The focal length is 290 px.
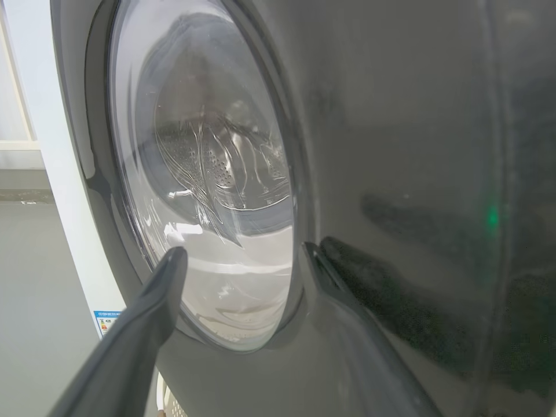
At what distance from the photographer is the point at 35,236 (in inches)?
35.09

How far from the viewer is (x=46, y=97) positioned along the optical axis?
1.068 ft

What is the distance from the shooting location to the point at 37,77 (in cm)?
31.4

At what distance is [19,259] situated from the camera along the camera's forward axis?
0.793 metres

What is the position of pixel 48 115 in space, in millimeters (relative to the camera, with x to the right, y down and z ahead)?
(-296, -120, 336)

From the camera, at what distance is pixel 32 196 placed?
3.455 feet

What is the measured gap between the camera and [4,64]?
927mm

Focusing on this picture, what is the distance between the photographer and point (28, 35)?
0.295m

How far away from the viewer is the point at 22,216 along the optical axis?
0.973 meters

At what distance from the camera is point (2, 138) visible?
104.8cm

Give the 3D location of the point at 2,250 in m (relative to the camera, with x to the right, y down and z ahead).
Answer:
(-0.873, 0.136, 0.814)

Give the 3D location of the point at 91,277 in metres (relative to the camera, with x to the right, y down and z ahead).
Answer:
(-0.318, 0.119, 0.463)
